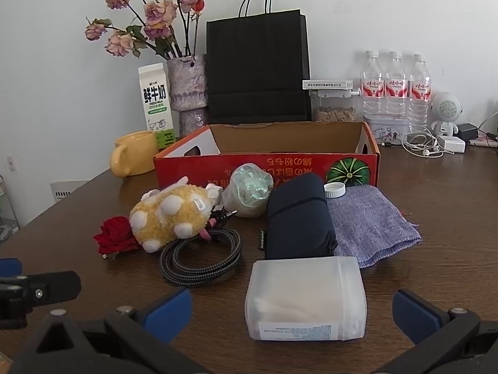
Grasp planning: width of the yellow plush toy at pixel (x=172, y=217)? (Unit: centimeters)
5.8 centimeters
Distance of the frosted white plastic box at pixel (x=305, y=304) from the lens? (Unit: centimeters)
20.5 centimeters
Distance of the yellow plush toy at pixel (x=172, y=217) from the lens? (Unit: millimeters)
298 millimeters
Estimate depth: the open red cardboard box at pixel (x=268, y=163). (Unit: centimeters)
40.9 centimeters
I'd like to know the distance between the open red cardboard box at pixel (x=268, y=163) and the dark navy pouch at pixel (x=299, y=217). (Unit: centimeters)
13.3 centimeters
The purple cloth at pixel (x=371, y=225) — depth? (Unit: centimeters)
30.5 centimeters
